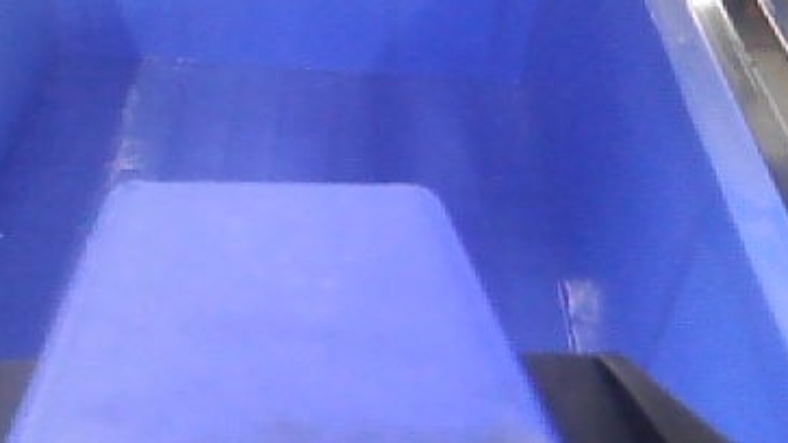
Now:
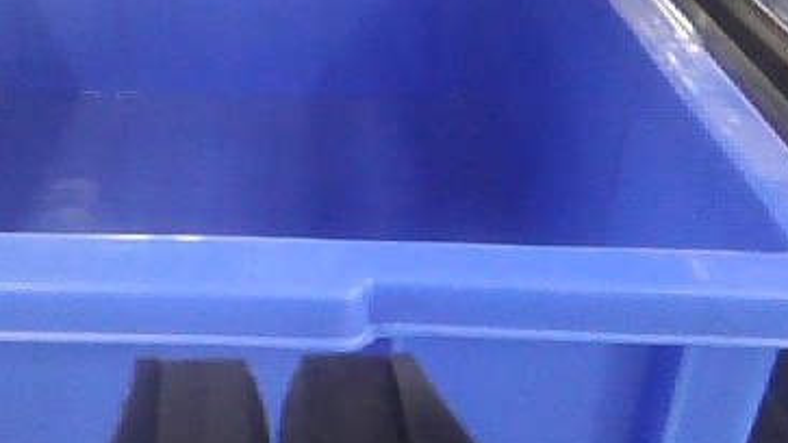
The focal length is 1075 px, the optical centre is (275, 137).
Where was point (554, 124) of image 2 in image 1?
[618, 185]
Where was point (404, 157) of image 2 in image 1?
[462, 157]
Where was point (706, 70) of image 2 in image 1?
[779, 226]
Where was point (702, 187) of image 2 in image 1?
[762, 369]
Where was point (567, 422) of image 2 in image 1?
out of view
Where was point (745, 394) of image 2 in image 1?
out of view
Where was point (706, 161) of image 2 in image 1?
[769, 347]
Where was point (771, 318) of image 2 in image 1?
out of view
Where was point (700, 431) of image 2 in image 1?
out of view
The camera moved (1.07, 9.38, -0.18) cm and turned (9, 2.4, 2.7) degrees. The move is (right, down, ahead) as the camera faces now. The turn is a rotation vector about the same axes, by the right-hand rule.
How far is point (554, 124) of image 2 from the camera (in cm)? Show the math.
In image 1: (618, 185)
Lens distortion: small
Without the rotation = (618, 185) rotated by (-9, -2.4, -2.7) degrees = (581, 340)
Parallax in y = 340 − 124 = 216 px
Pixels from centre = 340 − 137 = 203 px
Depth = (focal length × move down − pixels from centre × move ahead) / parallax = (1075 × 9.38 − 203 × (-0.18)) / 216 = (10083.5 − (-36.54)) / 216 = 10120.04 / 216 = 46.9 cm
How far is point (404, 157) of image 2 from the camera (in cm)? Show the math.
In image 1: (462, 157)
Lens distortion: small
Without the rotation = (462, 157) rotated by (-9, -2.4, -2.7) degrees = (423, 319)
Parallax in y = 319 − 157 = 162 px
Pixels from centre = 319 − 137 = 182 px
Depth = (focal length × move down − pixels from centre × move ahead) / parallax = (1075 × 9.38 − 182 × (-0.18)) / 162 = (10083.5 − (-32.76)) / 162 = 10116.26 / 162 = 62.4 cm
